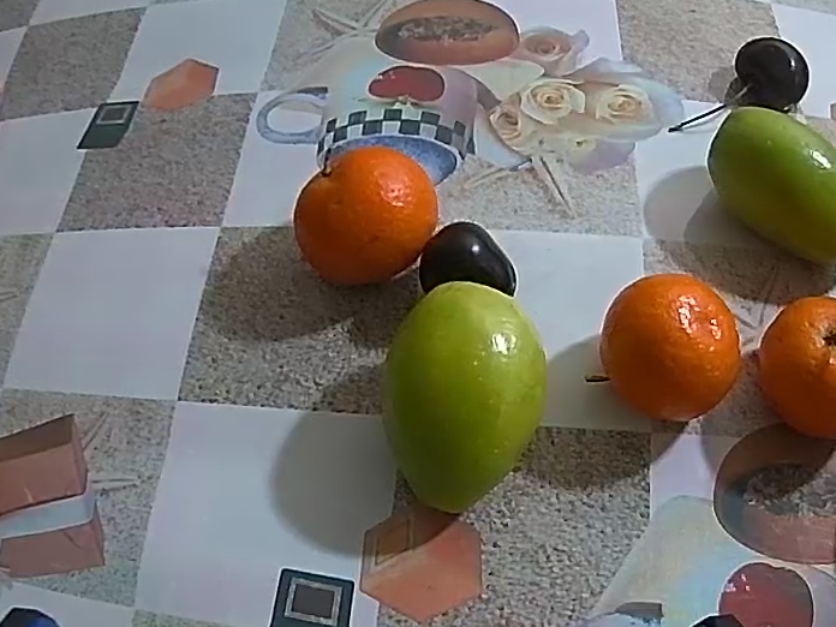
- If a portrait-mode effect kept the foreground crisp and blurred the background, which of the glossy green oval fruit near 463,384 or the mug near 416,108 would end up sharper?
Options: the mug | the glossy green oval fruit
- the glossy green oval fruit
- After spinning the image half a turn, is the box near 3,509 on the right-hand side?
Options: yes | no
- yes
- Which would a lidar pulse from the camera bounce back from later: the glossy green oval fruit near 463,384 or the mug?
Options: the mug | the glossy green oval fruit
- the mug
